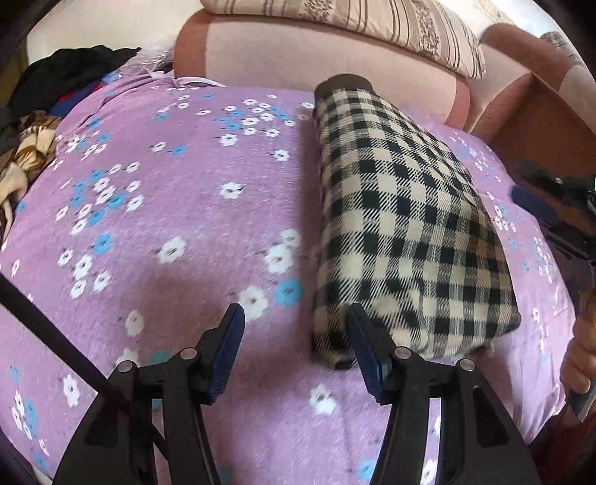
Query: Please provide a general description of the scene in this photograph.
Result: A folded piece of checked fabric lies on a purple, flower-patterned sheet, with padded furniture behind it and a pile of dark and golden cloth at the upper left. Black gripper jaws extend into view from the bottom, and part of a hand holding a dark device is visible at the right edge.
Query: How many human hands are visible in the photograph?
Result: One human hand is visible.
Query: Is the gap between the camera and the purple flowered bedsheet at (167, 208) smaller than 420 mm? Return a boolean.
Result: True
Query: what depth is the black-and-cream checked garment at (401, 224) at
[millimetres] Answer in a sentence.
Result: The black-and-cream checked garment at (401, 224) sits about 138 mm away.
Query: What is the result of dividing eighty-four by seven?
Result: Eighty-four divided by seven is twelve.
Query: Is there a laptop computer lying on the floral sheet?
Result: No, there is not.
Query: depth of the point at (394, 289)
[millimetres] Tell me briefly.
Result: Looks like 131 mm.
